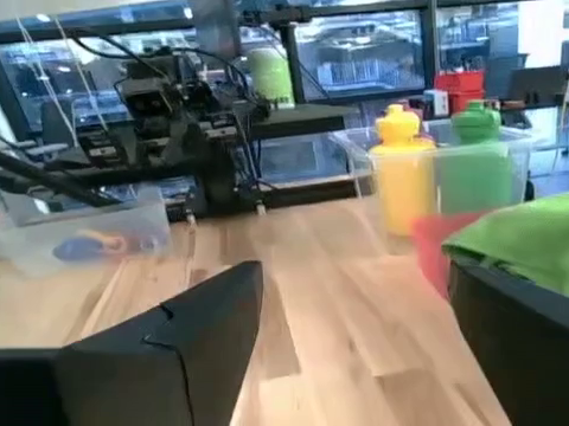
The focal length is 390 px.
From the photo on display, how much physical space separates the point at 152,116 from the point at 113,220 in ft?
0.498

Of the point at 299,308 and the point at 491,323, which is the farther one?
the point at 299,308

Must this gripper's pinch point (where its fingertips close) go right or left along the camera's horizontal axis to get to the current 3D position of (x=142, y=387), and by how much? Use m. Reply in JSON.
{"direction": "left", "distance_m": 0.038}

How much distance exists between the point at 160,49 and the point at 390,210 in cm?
35.5

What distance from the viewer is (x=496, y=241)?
314 mm

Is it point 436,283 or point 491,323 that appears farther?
point 436,283

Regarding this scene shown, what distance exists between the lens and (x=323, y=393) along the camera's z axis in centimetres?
28.9

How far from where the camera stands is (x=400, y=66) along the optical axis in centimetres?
260.6

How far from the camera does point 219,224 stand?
24.87 inches

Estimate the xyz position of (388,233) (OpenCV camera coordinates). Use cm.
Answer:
(13.8, 2.7, 50.8)

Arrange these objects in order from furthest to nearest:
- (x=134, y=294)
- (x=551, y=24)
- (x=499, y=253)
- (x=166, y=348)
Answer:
(x=551, y=24), (x=134, y=294), (x=499, y=253), (x=166, y=348)

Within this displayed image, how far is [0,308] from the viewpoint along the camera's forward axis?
0.467 m

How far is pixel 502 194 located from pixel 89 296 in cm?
50.0

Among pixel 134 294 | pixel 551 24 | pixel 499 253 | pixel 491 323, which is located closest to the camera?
pixel 491 323

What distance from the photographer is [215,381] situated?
0.250 feet

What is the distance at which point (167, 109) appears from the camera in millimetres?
515

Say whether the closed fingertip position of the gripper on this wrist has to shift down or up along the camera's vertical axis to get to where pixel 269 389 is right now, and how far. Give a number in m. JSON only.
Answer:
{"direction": "down", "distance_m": 0.117}

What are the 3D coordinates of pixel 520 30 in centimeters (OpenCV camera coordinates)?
(174.8, -135.6, 273.9)

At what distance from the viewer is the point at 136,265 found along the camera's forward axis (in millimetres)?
528

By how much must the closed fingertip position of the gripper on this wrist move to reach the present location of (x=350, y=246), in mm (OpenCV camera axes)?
(67, 25, 398)

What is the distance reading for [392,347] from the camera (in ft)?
1.056

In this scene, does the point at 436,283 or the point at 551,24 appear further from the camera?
the point at 551,24

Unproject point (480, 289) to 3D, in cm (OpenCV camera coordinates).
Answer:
(4.6, 1.8, 8.7)

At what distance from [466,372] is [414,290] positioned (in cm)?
11.9

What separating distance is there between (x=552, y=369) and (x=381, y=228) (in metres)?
0.475

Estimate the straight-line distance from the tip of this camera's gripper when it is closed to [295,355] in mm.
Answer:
247

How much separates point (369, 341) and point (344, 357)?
0.029 metres
